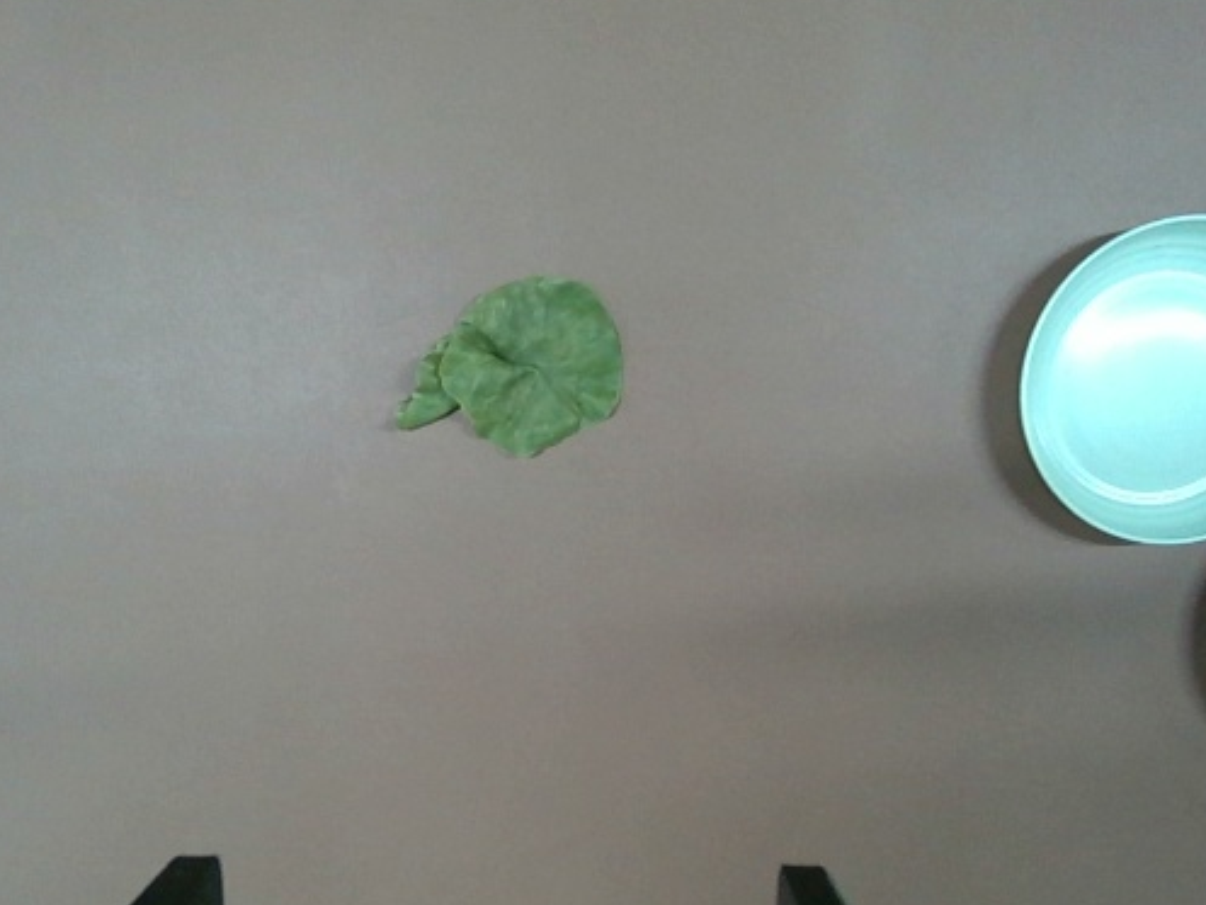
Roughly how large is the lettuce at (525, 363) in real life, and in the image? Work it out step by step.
Actual span: about 12.0 cm
Edge pixels: (437, 342), (623, 387)
Span in pixels = sqrt((623 - 437)^2 + (387 - 342)^2) = 191 px
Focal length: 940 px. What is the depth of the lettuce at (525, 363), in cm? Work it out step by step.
Depth = focal length * actual span / span in pixels = 940 * 12.0 / 191 = 59.1 cm
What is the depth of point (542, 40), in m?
0.566
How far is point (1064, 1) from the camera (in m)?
0.560
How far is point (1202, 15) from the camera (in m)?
0.560
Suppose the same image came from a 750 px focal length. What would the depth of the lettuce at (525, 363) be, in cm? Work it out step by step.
Depth = focal length * actual span / span in pixels = 750 * 12.0 / 191 = 47.1 cm
